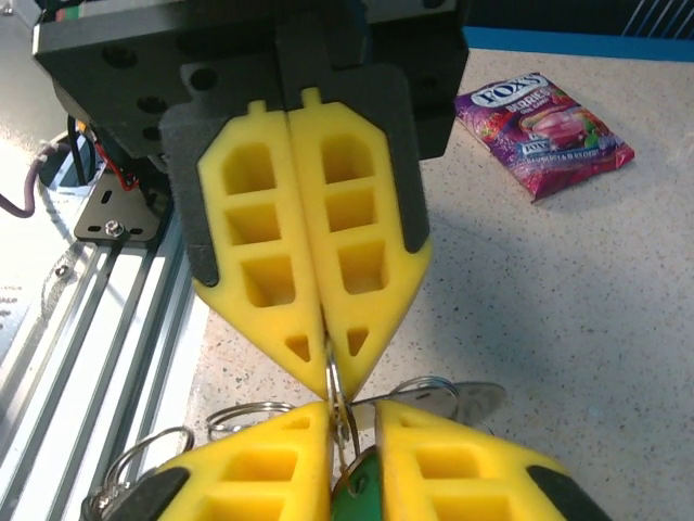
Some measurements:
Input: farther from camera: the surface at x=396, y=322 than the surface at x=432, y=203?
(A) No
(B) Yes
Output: (A) No
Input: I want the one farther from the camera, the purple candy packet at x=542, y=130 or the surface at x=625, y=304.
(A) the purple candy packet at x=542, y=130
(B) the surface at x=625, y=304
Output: (A) the purple candy packet at x=542, y=130
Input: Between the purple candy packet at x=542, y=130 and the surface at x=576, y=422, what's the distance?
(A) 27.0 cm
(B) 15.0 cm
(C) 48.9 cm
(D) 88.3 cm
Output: (A) 27.0 cm
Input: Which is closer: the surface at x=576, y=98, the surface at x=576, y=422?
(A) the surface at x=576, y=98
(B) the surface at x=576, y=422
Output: (B) the surface at x=576, y=422
